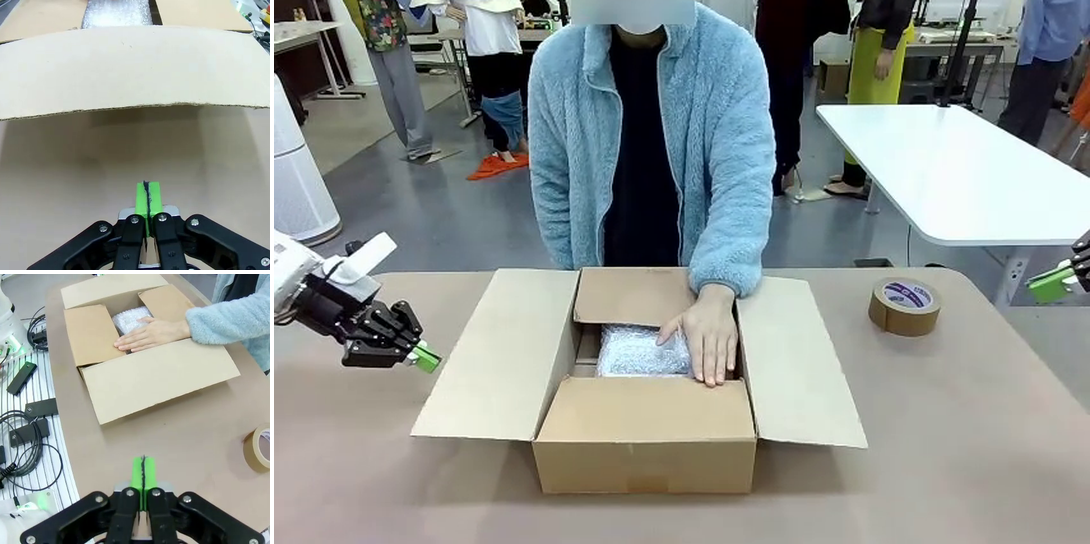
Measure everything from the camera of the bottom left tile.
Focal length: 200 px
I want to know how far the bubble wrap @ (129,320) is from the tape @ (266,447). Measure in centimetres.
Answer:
~49.6 centimetres
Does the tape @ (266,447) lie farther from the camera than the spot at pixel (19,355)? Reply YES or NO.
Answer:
NO.
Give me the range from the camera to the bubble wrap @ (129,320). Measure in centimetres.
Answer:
The bubble wrap @ (129,320) sits about 52.3 centimetres away.
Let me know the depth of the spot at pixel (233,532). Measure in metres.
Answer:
About 0.067 metres from the camera.
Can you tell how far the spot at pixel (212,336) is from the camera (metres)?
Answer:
0.422 metres, roughly.
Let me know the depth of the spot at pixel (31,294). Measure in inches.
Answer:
Its depth is about 91.1 inches.
